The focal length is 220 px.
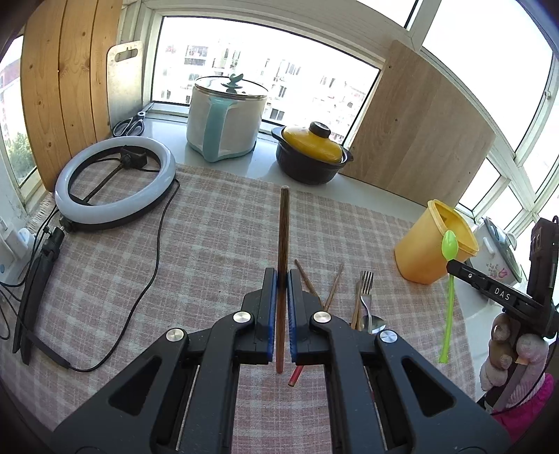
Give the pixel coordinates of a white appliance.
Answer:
(495, 254)

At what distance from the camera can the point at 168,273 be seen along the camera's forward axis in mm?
248

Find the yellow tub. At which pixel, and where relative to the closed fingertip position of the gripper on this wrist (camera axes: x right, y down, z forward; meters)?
(429,251), offset (0.266, 0.022, 0.181)

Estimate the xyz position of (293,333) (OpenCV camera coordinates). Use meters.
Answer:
(0.005, 0.043, 0.074)

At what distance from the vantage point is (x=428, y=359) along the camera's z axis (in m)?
0.255

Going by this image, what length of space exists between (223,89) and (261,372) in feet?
1.511

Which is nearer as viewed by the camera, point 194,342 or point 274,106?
point 194,342

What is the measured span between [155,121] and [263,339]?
2.078 feet

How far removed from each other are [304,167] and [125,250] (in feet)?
1.191

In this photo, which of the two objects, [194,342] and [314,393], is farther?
[314,393]

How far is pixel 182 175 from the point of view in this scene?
0.373 meters

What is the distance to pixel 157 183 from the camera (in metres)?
0.298

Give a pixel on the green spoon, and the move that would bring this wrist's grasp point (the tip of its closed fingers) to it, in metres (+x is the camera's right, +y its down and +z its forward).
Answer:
(449, 244), offset (0.217, -0.004, 0.080)

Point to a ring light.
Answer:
(115, 184)

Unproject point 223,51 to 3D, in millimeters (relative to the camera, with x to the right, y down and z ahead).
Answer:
(-155, -458, 435)

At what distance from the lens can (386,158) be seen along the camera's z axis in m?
0.535

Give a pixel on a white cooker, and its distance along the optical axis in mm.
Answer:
(223, 118), 340 mm

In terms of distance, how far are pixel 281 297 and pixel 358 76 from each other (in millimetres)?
619

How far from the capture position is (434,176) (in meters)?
0.567

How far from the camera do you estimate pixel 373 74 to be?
1.522 ft

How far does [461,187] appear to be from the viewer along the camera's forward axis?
1.933 feet

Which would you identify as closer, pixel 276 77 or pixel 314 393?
pixel 314 393

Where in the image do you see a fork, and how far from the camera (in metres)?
[365, 283], 0.329 metres
